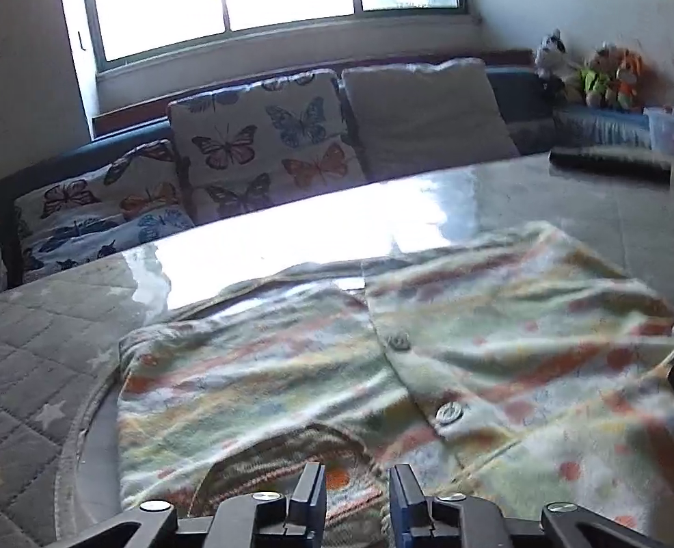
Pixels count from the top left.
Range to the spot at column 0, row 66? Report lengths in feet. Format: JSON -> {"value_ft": 4.9}
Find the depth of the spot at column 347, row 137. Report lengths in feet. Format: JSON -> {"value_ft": 5.9}
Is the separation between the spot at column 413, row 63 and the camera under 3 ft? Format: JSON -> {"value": false}
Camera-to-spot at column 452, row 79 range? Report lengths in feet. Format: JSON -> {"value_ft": 6.0}
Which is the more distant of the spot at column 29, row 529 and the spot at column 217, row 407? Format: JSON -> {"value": "spot at column 217, row 407"}
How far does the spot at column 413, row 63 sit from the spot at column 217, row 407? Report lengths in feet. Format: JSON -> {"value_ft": 7.9}
